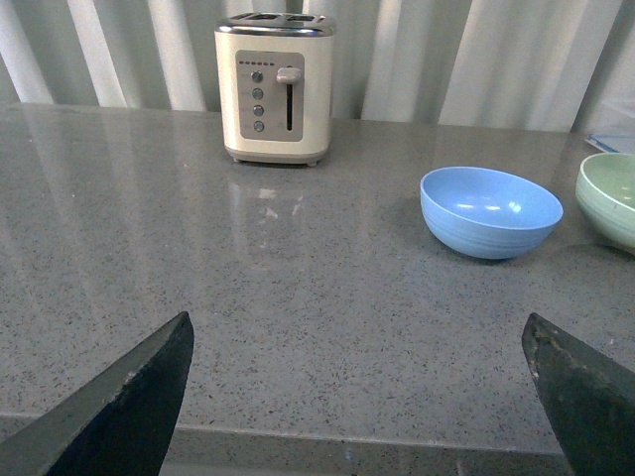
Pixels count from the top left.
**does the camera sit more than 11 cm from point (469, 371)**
yep

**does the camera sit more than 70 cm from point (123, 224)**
nope

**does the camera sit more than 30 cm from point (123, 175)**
yep

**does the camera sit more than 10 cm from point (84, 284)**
yep

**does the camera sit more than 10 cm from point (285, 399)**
yep

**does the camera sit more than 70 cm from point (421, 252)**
nope

